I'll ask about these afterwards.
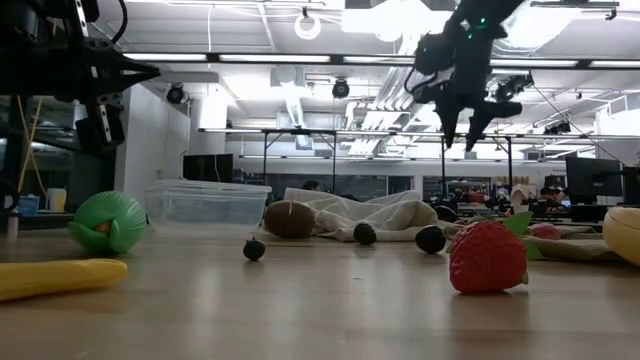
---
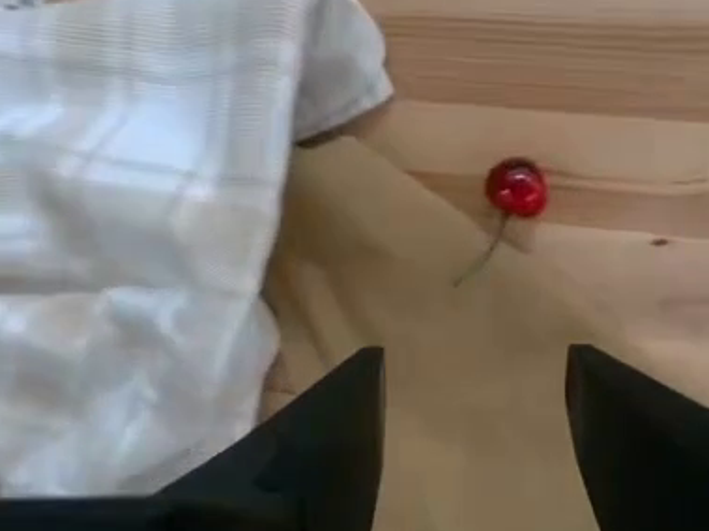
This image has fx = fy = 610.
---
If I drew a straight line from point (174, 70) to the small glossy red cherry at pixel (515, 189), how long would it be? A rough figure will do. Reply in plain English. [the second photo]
That's roughly 0.13 m.
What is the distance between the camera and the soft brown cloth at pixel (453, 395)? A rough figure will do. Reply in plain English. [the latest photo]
About 0.25 m from the camera.
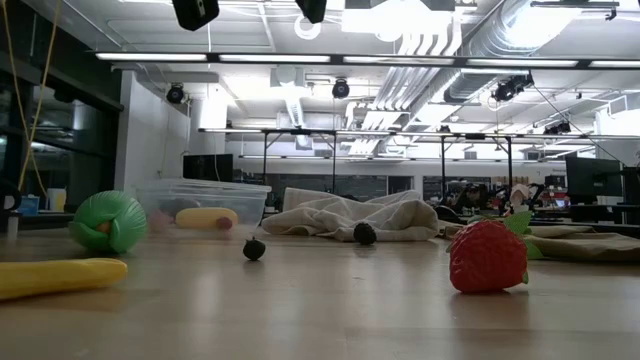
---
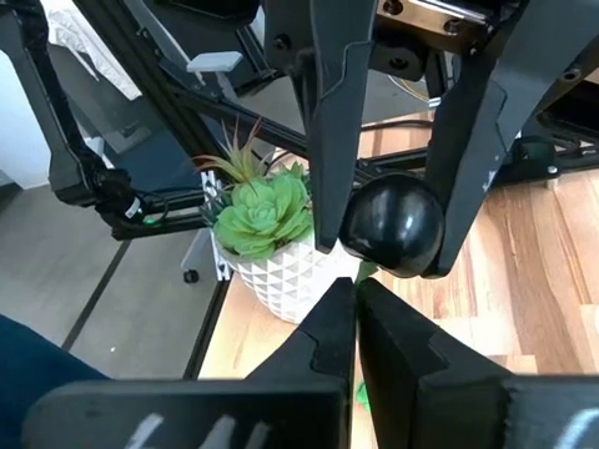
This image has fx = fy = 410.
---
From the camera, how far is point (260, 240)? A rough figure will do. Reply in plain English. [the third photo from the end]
It's about 0.20 m away.
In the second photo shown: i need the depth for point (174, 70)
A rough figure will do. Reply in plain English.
Point (174, 70) sits about 0.22 m away.
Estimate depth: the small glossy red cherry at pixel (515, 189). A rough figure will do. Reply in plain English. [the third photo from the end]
Somewhere near 0.23 m.
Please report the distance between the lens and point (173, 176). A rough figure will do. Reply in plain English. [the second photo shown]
Looks like 0.21 m.
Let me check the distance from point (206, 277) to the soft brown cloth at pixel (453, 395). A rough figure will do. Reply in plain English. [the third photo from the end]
Best guess: 0.11 m.
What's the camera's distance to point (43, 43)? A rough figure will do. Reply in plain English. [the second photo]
That's 0.23 m.
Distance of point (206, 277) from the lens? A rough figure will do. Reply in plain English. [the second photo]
About 0.21 m from the camera.
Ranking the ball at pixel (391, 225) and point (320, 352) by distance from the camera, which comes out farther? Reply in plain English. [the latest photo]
The ball at pixel (391, 225) is further.
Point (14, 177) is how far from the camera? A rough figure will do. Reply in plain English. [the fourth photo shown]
Maybe 3.54 m.
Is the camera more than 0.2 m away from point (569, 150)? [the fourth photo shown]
yes
